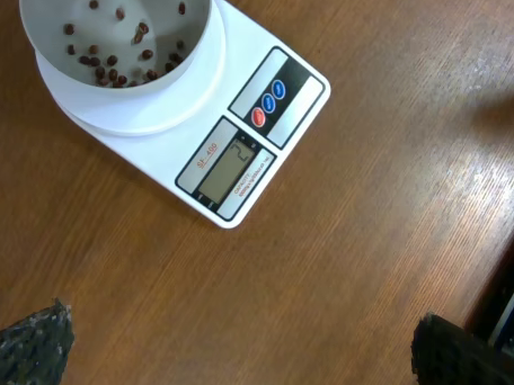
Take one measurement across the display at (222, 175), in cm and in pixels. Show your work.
Real span ~ 5.2 cm
Edge pixels: (207, 197), (245, 145)
Apparent span = sqrt((245 - 207)**2 + (197 - 145)**2) = 64 px
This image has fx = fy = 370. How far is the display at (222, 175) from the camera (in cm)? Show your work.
Distance = focal length * real span / apparent span = 370 * 5.2 / 64 = 30.1 cm
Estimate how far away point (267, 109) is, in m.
0.30
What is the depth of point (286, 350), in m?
0.31
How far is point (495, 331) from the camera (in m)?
0.30
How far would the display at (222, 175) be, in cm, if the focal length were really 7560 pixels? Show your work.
Distance = focal length * real span / apparent span = 7560 * 5.2 / 64 = 614.2 cm
